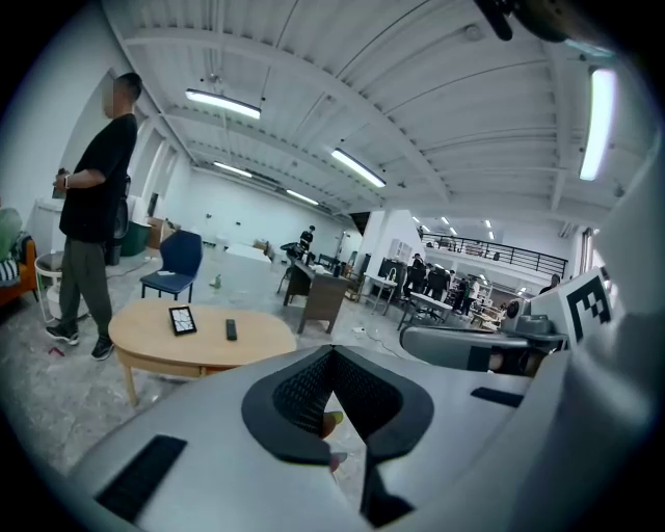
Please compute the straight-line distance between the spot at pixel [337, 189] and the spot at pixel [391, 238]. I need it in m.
Approx. 2.22 metres.
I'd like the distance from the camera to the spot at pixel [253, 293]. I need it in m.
Approx. 2.42 metres.
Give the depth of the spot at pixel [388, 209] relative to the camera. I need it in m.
Approx. 3.85 metres.
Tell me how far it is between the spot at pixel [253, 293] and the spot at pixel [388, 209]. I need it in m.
Approx. 3.70 metres.
